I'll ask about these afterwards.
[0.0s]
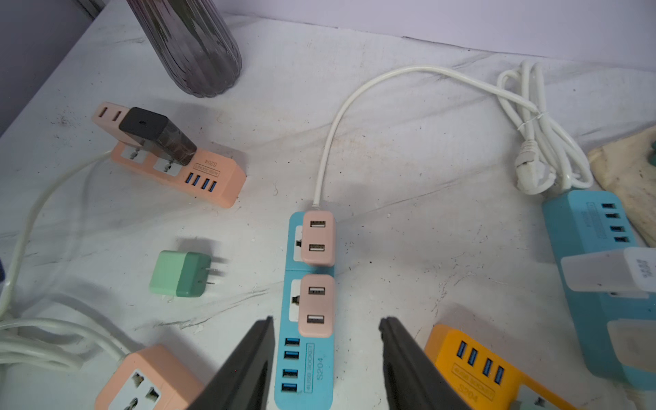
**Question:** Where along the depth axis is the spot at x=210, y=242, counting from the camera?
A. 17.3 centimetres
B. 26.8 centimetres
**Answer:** B. 26.8 centimetres

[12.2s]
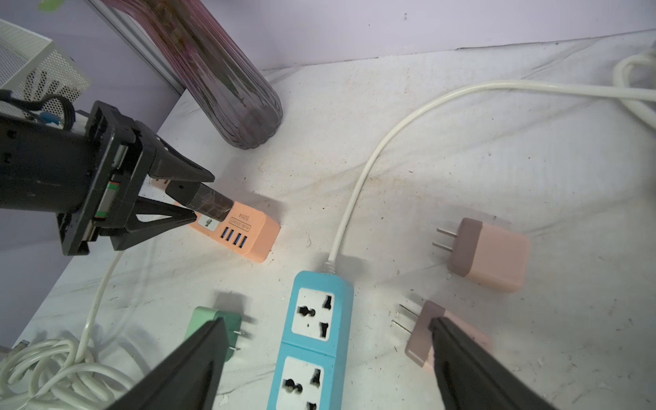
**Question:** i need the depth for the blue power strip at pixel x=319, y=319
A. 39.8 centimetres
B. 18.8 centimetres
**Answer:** B. 18.8 centimetres

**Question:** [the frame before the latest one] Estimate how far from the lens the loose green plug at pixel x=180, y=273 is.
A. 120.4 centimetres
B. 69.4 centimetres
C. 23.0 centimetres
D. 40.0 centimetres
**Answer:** C. 23.0 centimetres

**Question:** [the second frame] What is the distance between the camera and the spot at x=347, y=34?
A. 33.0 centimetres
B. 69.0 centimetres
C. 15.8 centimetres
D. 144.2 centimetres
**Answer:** A. 33.0 centimetres

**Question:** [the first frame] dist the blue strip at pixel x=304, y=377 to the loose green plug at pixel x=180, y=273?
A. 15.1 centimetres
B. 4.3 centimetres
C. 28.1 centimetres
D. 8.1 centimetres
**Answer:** A. 15.1 centimetres

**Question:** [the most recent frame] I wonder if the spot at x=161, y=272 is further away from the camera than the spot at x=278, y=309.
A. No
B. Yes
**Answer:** B. Yes

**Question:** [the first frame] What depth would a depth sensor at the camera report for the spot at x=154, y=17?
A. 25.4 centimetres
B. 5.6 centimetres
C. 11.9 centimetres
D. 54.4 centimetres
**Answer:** A. 25.4 centimetres

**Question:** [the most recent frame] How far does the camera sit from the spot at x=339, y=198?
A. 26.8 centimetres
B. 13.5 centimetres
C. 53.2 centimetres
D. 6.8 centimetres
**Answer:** A. 26.8 centimetres

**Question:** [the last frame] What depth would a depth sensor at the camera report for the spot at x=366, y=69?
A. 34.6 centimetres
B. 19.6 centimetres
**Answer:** A. 34.6 centimetres

